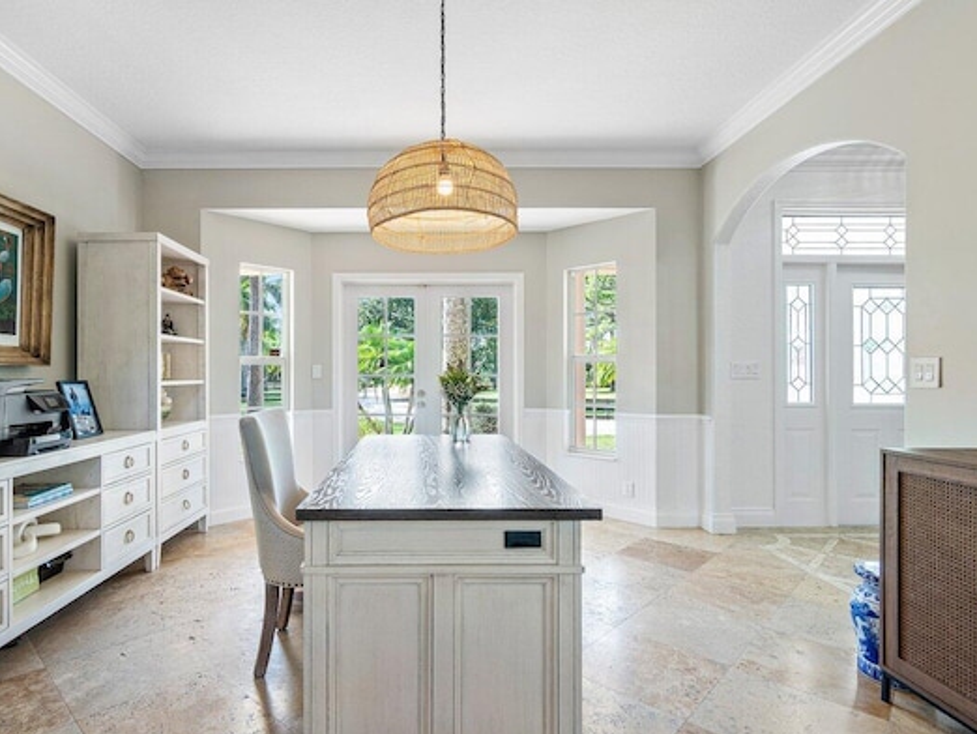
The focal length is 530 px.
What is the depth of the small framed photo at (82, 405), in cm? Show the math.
Opposite edges: (70, 380), (89, 438)
Actual size ≈ 32.1 cm
Size in pixels = sqrt((89 - 70)^2 + (438 - 380)^2) = 61 px
Depth = focal length * actual size / size in pixels = 530 * 32.1 / 61 = 278.9 cm
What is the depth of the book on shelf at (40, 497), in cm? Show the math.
Opposite edges: (13, 497), (72, 493)
Actual size ≈ 26.0 cm
Size in pixels = sqrt((72 - 13)^2 + (497 - 493)^2) = 59 px
Depth = focal length * actual size / size in pixels = 530 * 26.0 / 59 = 233.6 cm
